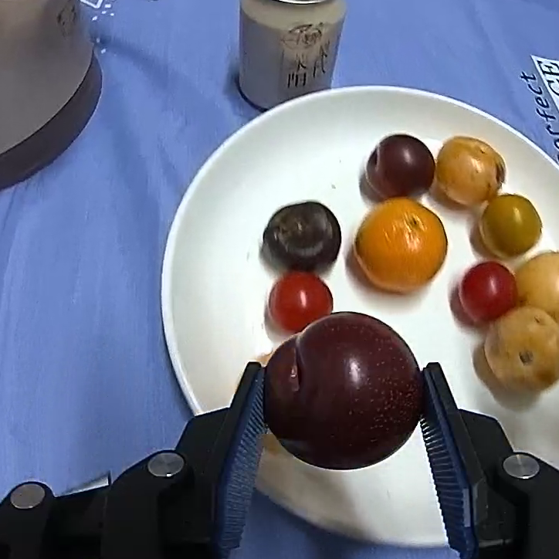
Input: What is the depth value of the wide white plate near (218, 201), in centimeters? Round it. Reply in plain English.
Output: The z-distance from the camera to the wide white plate near (218, 201) is 24 cm.
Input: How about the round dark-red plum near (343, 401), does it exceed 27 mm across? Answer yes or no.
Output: Yes
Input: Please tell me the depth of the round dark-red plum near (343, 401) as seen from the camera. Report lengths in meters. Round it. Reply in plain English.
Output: Measured from the camera, the round dark-red plum near (343, 401) is 0.10 m away.
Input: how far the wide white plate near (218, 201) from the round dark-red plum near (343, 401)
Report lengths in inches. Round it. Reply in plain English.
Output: The Euclidean distance from the wide white plate near (218, 201) to the round dark-red plum near (343, 401) measures 7 in.
